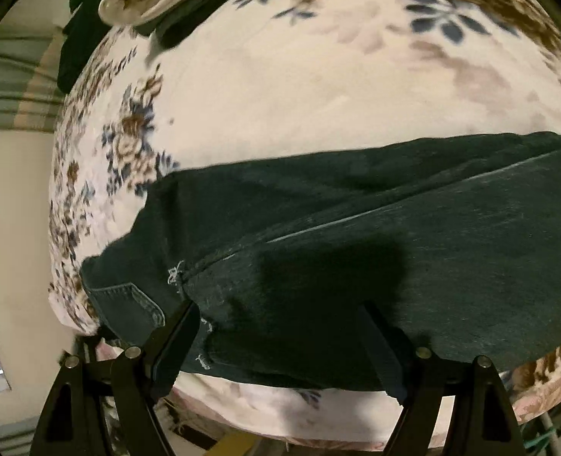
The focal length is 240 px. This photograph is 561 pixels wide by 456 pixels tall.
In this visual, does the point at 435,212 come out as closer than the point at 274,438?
Yes

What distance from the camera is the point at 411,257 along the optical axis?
10.9cm

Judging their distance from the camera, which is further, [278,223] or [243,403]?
[243,403]

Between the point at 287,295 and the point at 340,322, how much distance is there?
37 millimetres

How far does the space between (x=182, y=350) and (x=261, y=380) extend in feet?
0.334

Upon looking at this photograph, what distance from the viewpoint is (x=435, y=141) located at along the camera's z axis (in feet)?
0.340

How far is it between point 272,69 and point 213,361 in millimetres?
252

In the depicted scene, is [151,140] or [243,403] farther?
[151,140]

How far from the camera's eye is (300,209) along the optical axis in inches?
5.51

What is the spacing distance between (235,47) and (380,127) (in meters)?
0.172

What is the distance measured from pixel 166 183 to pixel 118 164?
0.180 m

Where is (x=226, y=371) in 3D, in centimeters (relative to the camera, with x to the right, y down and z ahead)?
(-4.6, 12.3, 17.0)

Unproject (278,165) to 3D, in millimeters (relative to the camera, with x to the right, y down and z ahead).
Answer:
(-1, -40, 149)

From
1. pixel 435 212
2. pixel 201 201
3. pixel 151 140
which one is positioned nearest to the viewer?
pixel 435 212

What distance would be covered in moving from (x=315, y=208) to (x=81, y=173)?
57.6 cm

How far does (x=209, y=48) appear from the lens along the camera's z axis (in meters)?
0.202

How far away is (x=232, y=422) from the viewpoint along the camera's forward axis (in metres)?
0.193

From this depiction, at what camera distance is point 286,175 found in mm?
146

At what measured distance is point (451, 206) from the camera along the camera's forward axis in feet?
0.316

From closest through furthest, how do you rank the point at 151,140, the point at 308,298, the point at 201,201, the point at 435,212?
the point at 435,212, the point at 308,298, the point at 201,201, the point at 151,140

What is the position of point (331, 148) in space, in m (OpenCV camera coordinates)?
(0.034, -0.053, 0.147)

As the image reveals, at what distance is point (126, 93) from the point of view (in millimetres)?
296

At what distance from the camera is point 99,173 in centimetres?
33.0
